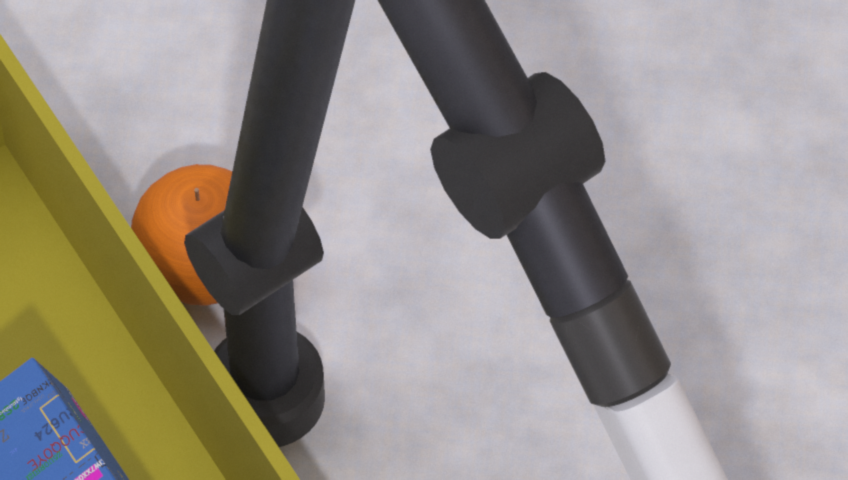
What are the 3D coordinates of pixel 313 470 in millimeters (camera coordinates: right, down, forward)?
(-64, 134, 1911)

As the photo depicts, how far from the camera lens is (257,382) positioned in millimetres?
1878

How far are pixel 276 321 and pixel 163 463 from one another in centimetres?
13.8

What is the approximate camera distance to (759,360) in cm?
194.9

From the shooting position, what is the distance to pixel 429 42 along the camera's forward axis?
1395mm

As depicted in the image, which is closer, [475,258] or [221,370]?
[221,370]

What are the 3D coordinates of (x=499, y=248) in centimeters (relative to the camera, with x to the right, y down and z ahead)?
(4.6, 0.5, 199.1)

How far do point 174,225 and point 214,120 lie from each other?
5.70 inches

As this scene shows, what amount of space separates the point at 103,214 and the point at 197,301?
0.330 ft

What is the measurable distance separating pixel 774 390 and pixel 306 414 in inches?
10.89

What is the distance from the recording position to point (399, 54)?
6.785ft

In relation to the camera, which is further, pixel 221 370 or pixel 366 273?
pixel 366 273

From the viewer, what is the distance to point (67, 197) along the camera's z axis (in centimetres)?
193.3

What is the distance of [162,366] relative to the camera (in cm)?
191.5

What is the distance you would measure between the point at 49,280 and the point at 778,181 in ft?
1.47

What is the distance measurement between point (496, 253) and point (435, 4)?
0.61 metres

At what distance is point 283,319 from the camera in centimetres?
183.0

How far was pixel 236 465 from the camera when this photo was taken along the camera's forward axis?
1.86 m

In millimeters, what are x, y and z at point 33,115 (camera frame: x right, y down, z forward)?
(-226, -72, 1910)

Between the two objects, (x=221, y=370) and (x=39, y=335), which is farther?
(x=39, y=335)

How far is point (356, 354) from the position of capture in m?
1.95
